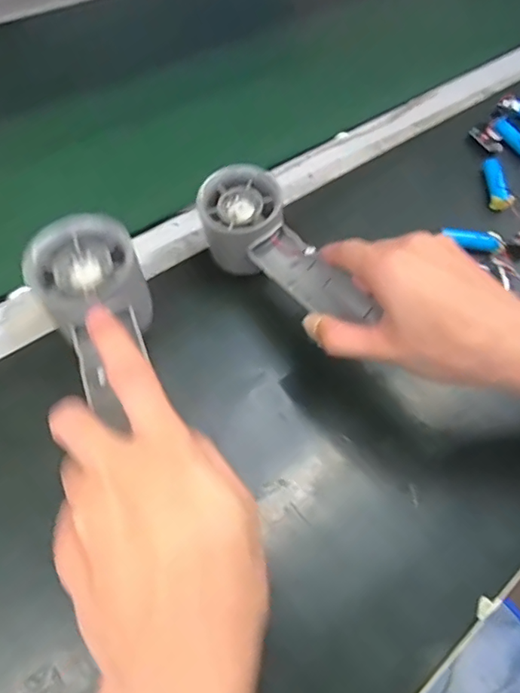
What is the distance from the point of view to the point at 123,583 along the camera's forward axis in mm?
201

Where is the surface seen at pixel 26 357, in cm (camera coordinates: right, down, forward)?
(-15.4, 0.5, 34.9)

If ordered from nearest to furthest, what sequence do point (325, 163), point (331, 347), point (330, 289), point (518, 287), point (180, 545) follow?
1. point (180, 545)
2. point (331, 347)
3. point (330, 289)
4. point (518, 287)
5. point (325, 163)

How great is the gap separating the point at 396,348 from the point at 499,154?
300 millimetres

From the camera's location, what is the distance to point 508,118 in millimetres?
465

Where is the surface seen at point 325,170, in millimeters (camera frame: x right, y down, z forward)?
(59, -160, 447)

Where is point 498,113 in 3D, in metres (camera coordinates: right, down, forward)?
(0.233, -0.227, 0.468)

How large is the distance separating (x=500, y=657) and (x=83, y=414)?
0.40 meters

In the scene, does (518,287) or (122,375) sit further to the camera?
(518,287)

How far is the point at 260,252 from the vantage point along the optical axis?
0.34m

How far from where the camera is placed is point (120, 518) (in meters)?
0.21

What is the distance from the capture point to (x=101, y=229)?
0.29 meters

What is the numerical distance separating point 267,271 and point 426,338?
12.1cm

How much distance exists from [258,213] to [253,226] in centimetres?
1.1

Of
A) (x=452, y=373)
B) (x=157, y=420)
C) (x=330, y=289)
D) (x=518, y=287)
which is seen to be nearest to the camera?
(x=157, y=420)

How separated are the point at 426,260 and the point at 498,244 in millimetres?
180

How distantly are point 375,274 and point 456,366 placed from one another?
0.07 metres

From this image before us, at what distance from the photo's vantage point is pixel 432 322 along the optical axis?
263 mm

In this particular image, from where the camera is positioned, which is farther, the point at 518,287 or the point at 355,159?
the point at 355,159

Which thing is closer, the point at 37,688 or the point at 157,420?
the point at 157,420

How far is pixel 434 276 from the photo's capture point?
0.869 ft

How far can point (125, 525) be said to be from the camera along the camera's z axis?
0.684 ft

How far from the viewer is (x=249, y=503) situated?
23.0cm
